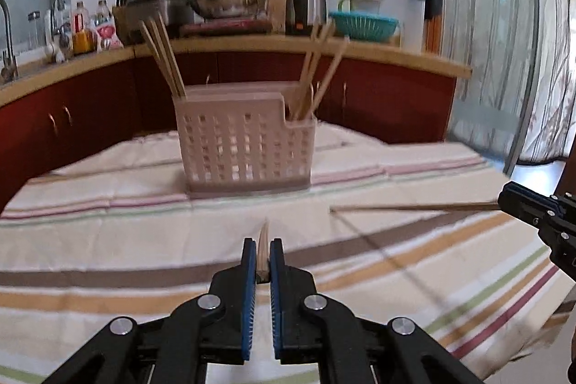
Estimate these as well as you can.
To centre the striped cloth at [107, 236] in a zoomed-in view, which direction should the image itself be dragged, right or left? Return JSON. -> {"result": "right"}
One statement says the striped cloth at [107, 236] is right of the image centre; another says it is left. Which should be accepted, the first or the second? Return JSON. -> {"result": "the second"}
